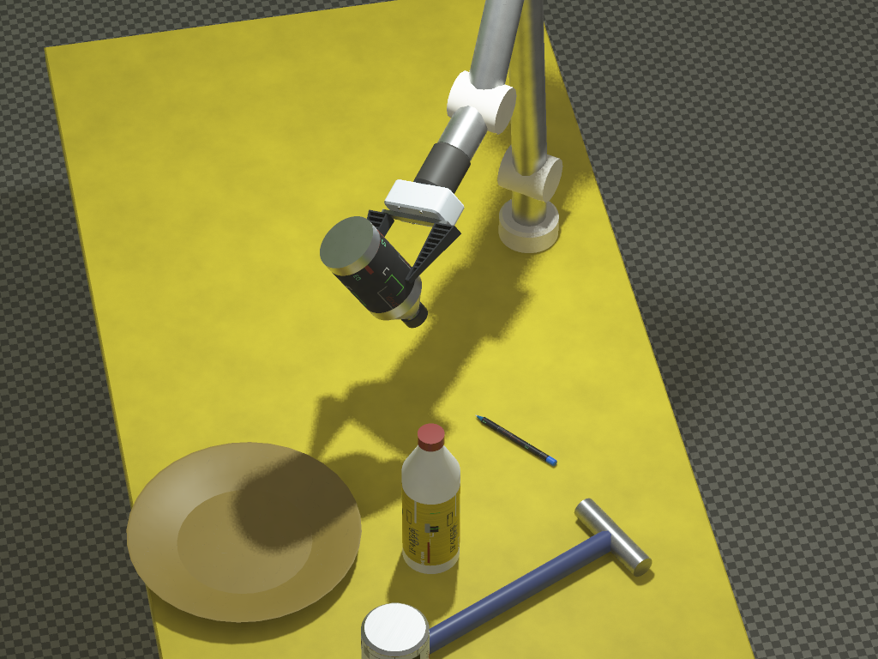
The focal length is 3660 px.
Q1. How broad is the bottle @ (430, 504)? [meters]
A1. 0.06 m

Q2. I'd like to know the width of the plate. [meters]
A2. 0.27 m

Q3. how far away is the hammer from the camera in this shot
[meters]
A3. 4.11 m

